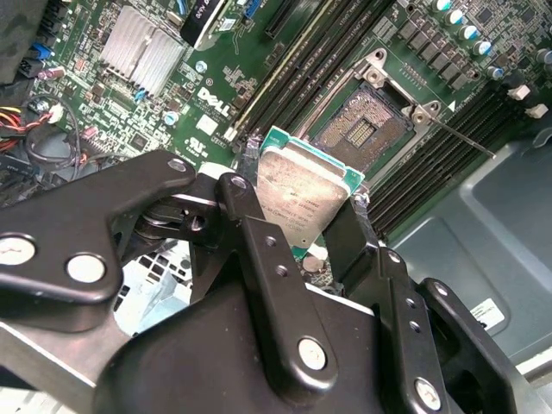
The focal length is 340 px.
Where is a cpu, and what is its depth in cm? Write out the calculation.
Location: (297, 194)
Opposite edges: (258, 157), (333, 218)
Size in pixels = sqrt((333 - 258)**2 + (218 - 157)**2) = 97 px
True size ~ 4.3 cm
Distance from the camera = focal length * true size / size in pixels = 340 * 4.3 / 97 = 15.1 cm
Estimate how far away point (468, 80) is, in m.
0.24
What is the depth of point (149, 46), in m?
0.23
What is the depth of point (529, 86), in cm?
22.4
